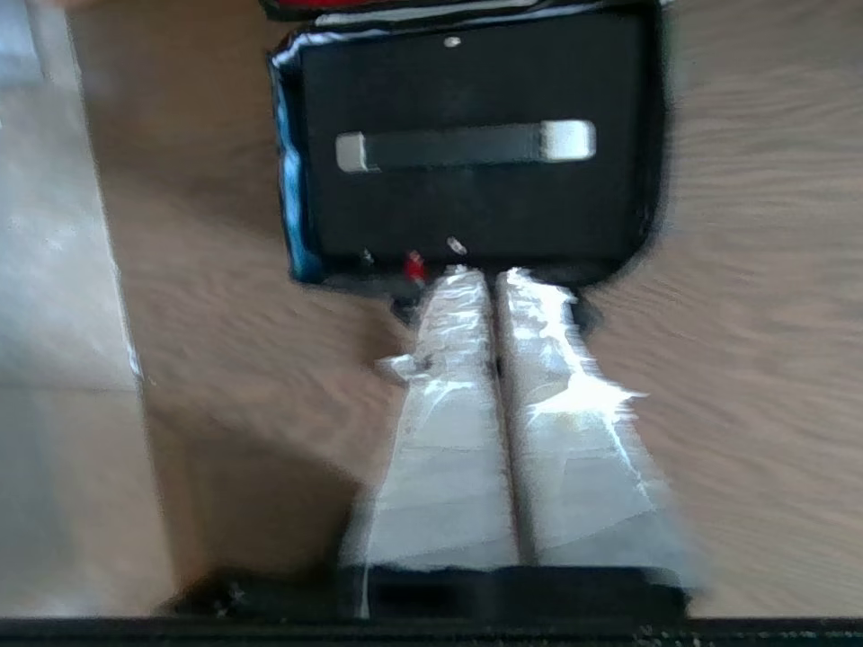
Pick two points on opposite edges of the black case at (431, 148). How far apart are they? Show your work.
Real size ≈ 30.0 cm
Edge pixels: (280, 156), (664, 137)
Apparent size = √((664 - 280)² + (156 - 137)²) = 384 px
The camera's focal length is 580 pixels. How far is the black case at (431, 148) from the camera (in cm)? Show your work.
Depth = focal length · real size / apparent size = 580 · 30.0 / 384 = 45.3 cm
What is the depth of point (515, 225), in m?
0.438
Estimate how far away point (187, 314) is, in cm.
75.8
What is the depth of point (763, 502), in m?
0.556
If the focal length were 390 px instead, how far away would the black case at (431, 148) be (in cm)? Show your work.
Depth = focal length · real size / apparent size = 390 · 30.0 / 384 = 30.5 cm
